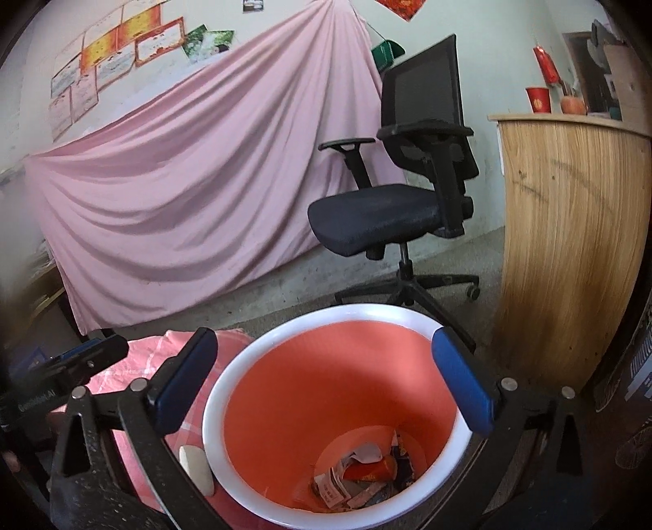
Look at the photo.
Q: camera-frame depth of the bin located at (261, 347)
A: 30.3 cm
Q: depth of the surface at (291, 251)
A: 105.3 cm
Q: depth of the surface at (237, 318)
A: 119.6 cm
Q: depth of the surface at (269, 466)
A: 23.7 cm
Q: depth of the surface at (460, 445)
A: 11.9 cm
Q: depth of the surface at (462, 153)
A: 49.6 cm
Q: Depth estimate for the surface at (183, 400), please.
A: 6.8 cm
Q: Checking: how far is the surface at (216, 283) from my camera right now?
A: 101.4 cm
